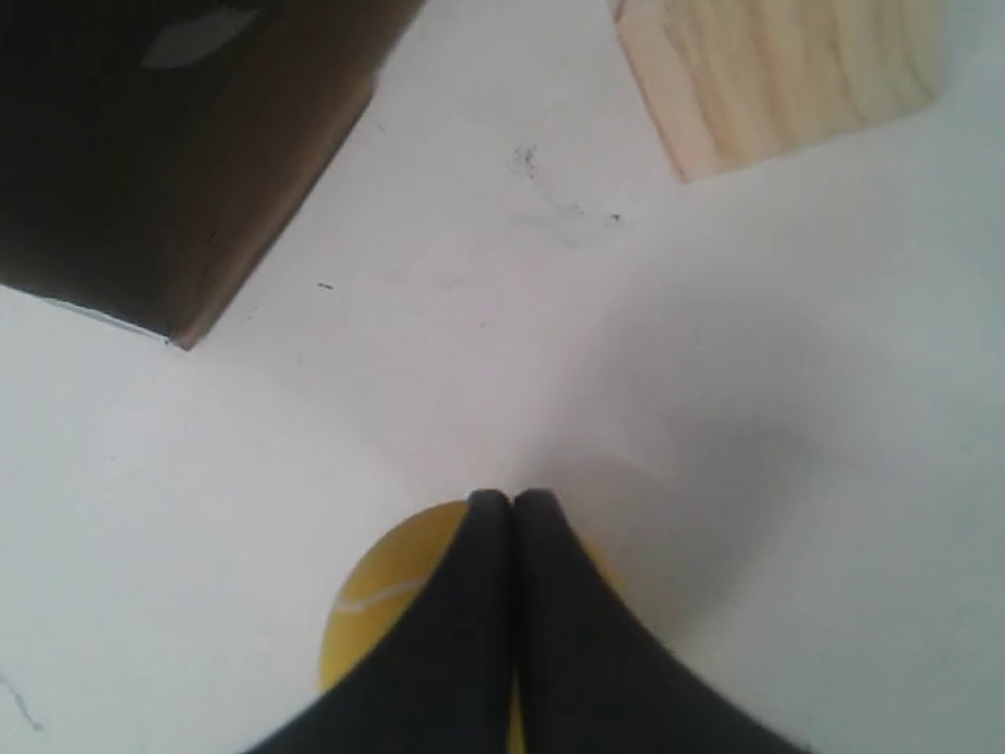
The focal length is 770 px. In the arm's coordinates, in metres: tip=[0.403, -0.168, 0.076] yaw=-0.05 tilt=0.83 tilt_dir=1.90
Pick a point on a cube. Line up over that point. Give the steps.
Cube: pixel (785, 71)
Where the gripper would land: (609, 584)
Offset right in the image ≈ 0.051 m
Offset up in the image ≈ 0.099 m
Image right, in the arm's axes = (cos(yaw), sin(yaw)) = (cos(-0.05), sin(-0.05)) = (0.999, -0.050)
Image up, in the arm's axes = (-sin(yaw), cos(yaw)) = (0.050, 0.999)
Move = offset right × image right + offset up × image up = 0.051 × (0.999, -0.050) + 0.099 × (0.050, 0.999) = (0.056, 0.096) m
New position = tip + move = (0.403, -0.168) + (0.056, 0.096) = (0.459, -0.072) m
Distance to move = √(0.056² + 0.096²) = 0.111 m
Lined up already (within 0.02 m)? 0.111 ≥ 0.02, so no
